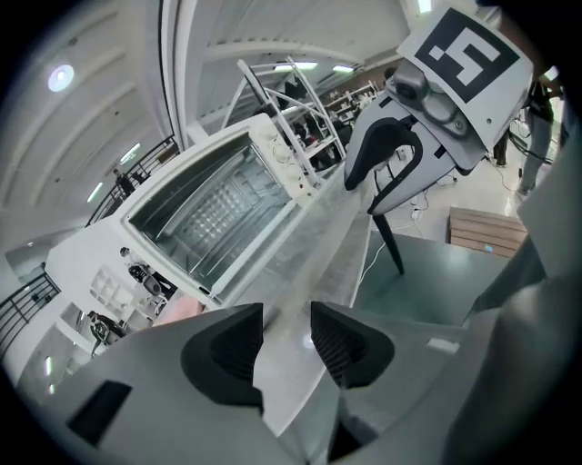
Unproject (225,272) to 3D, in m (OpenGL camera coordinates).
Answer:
(-0.144, -0.085, -0.285)

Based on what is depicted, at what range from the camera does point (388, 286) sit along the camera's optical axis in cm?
73.0

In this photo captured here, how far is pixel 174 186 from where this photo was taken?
209mm

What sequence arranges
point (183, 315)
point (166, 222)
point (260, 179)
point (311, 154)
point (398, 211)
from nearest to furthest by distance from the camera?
point (166, 222)
point (183, 315)
point (260, 179)
point (311, 154)
point (398, 211)

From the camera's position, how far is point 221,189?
445mm

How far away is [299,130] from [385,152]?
181.9cm

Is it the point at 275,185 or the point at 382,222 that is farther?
the point at 382,222

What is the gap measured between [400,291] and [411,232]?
788 mm

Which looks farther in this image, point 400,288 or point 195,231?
point 400,288

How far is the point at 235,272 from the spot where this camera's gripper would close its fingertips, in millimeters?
222

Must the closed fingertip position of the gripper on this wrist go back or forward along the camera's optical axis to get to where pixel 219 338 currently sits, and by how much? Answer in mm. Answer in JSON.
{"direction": "back", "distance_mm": 65}

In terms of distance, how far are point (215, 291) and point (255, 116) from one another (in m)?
0.42

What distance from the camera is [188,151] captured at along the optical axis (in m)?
0.20

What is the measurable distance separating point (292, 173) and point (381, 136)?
275mm

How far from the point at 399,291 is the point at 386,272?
0.538 feet

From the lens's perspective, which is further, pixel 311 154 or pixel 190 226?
pixel 311 154

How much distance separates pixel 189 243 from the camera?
1.361 feet

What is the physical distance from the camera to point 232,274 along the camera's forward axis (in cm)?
28.4

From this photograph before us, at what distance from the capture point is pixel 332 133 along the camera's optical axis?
125.9 cm

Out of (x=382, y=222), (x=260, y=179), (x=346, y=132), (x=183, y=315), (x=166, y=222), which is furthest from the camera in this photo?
(x=346, y=132)

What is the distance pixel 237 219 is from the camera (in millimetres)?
510

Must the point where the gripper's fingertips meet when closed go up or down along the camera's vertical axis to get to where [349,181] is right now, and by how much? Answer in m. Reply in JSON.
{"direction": "up", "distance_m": 0.116}

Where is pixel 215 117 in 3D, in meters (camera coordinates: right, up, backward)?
(-1.729, 2.694, -2.386)

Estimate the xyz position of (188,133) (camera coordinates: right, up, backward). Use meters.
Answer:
(-1.991, 1.973, -1.959)

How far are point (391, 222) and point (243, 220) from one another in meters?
1.51

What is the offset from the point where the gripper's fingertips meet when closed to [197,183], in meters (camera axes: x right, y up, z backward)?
(-0.202, 0.158, -0.137)

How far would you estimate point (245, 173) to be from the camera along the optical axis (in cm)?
42.9
